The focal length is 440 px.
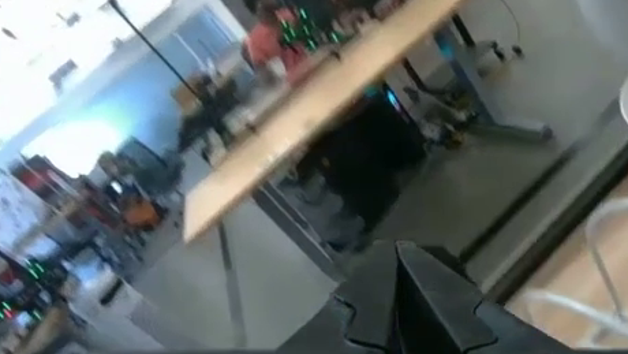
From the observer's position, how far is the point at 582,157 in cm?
177.3

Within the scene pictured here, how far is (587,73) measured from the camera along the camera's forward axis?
2192 mm

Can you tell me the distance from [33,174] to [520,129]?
168.84 inches

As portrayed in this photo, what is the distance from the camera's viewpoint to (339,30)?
9.226ft

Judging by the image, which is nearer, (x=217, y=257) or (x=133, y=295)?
(x=133, y=295)

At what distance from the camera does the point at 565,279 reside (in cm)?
41.9

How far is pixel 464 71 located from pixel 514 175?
599 millimetres

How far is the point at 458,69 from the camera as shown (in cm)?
221.5

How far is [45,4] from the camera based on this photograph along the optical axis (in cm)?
393.1

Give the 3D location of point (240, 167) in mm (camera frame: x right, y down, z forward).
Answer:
(-320, -42, 2012)

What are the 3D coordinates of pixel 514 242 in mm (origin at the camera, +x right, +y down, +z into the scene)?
(795, 260, 1685)

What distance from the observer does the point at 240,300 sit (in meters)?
2.911

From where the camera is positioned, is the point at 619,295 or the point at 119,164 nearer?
the point at 619,295

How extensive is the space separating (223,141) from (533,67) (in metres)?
1.934

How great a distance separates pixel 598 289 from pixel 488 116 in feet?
6.845

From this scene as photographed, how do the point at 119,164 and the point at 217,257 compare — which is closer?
the point at 217,257

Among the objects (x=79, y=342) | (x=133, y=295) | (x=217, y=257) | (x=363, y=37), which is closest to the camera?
(x=133, y=295)

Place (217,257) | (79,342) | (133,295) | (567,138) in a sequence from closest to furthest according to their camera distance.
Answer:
(133,295) → (567,138) → (79,342) → (217,257)

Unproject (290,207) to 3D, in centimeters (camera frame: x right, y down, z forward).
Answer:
(-11.6, 15.4, 228.5)

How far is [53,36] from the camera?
158.40 inches

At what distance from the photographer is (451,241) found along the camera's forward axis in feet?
6.392

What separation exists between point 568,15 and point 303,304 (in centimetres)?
252.1

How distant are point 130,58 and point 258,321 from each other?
9.447 ft
